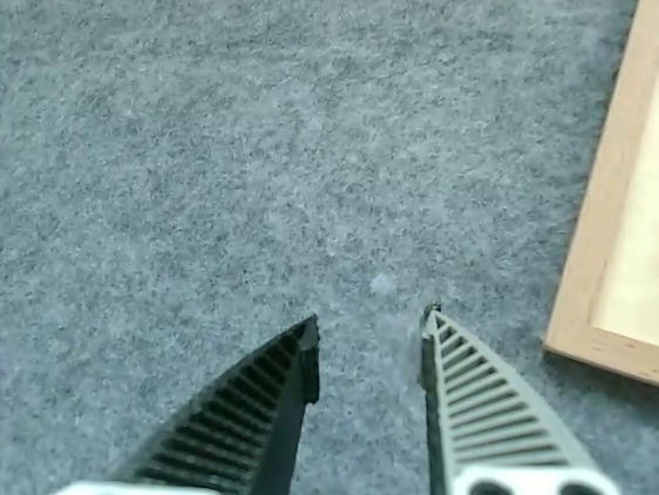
### Roughly how far is the spot at (571,357) from the spot at (509,170) in the actual scene? [millimeters]
Around 60 mm

### From where this photo was taken, how far away is the spot at (564,334)? [millimeters]
Around 140 mm

### Which is farther out, the spot at (509,170) or the spot at (636,406)?
The spot at (509,170)

### distance from camera to the spot at (571,357)? [millimeters]
Around 139 mm

### Give the 3D distance separating the spot at (629,187) and the spot at (636,406). [millimeters]
Around 61 mm

### Need depth of the spot at (657,269) from the camera. [millimeters]
Around 142 mm

### i need the depth for the spot at (629,187)
[millimeters]
Around 150 mm

